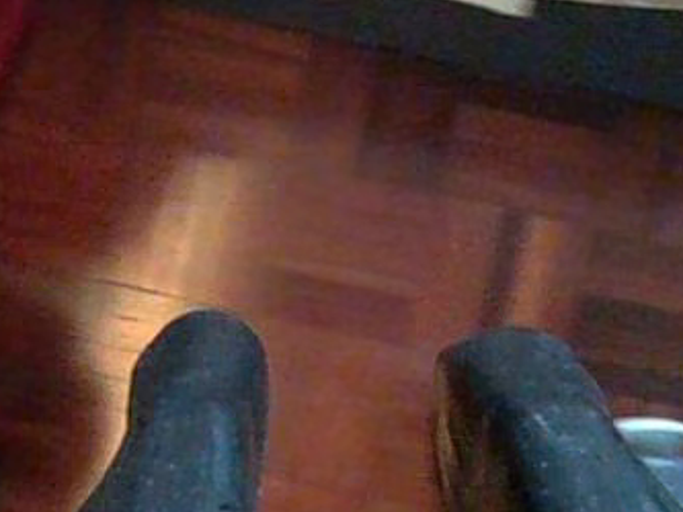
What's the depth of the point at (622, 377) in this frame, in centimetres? approximately 65.0 centimetres
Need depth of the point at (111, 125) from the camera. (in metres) approximately 0.650 metres
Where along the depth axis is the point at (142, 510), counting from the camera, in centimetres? approximately 6.1 centimetres
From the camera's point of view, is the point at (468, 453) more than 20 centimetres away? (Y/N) N
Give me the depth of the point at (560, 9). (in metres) approximately 0.480 metres
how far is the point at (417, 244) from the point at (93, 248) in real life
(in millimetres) approximately 256 millimetres
